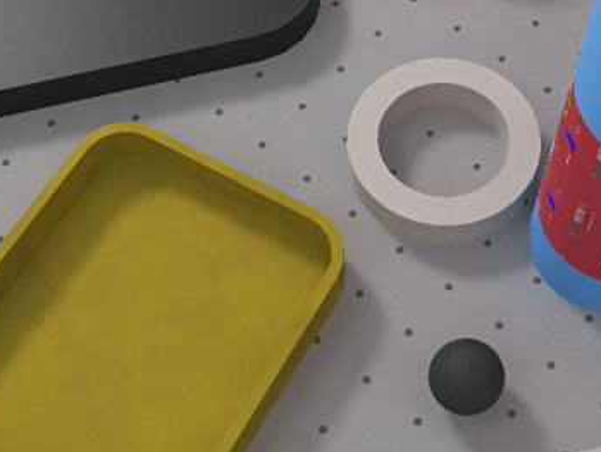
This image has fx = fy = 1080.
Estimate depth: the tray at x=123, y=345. 59.3 cm
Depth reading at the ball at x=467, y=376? 53.6 cm
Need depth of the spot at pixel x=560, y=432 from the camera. 56.0 cm
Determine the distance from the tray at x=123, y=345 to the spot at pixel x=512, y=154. 24.0 cm
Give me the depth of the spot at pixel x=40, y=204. 60.3 cm
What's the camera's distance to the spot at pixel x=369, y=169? 60.9 cm
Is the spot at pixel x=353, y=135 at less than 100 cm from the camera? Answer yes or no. yes
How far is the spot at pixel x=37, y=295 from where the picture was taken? 61.0 cm
